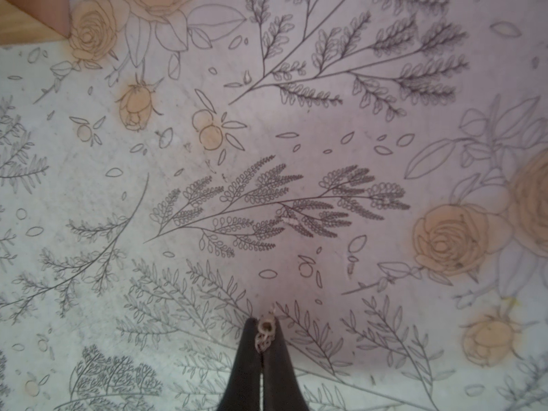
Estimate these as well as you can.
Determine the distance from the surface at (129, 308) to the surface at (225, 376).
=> 5.4 centimetres.
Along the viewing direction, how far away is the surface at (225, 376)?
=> 10.7 centimetres.
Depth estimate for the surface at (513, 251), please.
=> 9.8 centimetres.
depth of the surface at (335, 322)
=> 10.1 centimetres.
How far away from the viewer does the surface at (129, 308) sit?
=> 10.5 centimetres.
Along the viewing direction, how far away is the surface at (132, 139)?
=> 9.7 centimetres.
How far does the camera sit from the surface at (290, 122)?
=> 9.4 centimetres.
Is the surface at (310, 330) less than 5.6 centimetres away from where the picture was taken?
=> No.
